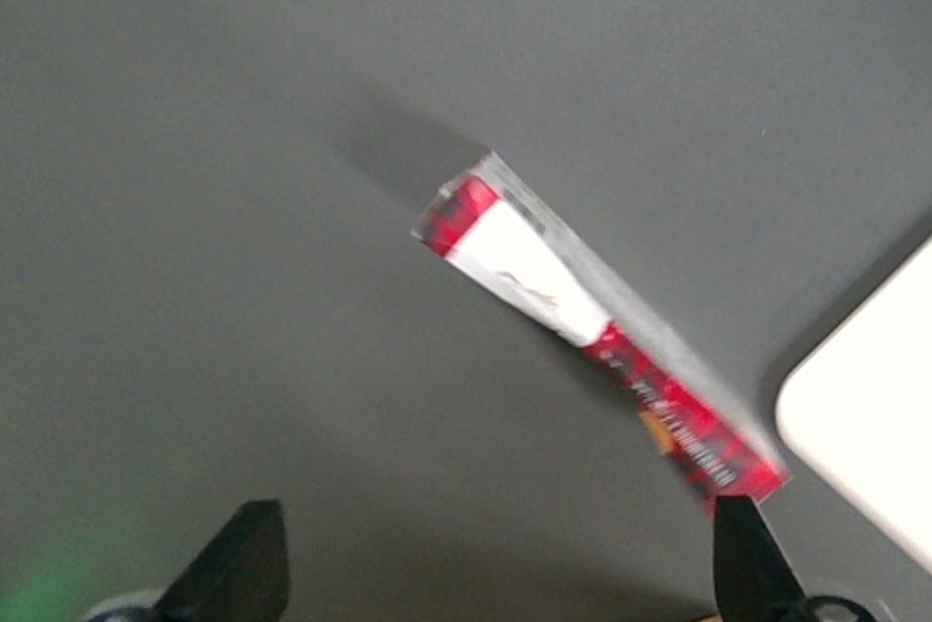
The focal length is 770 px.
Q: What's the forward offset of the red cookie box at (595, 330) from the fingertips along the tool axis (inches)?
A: Roughly 7.2 inches
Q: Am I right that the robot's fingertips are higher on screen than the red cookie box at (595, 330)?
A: No
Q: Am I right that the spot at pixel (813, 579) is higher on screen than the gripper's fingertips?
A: No
